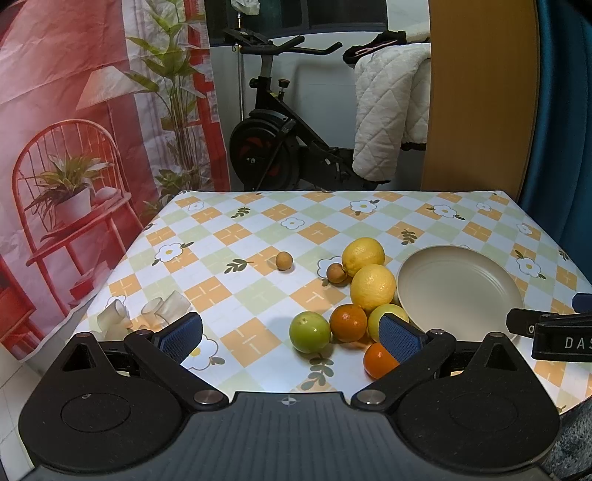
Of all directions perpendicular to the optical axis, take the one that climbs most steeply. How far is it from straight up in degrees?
36
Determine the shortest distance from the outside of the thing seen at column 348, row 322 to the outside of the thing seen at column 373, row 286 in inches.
0.4
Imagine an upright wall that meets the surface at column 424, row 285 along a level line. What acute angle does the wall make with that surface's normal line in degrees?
4
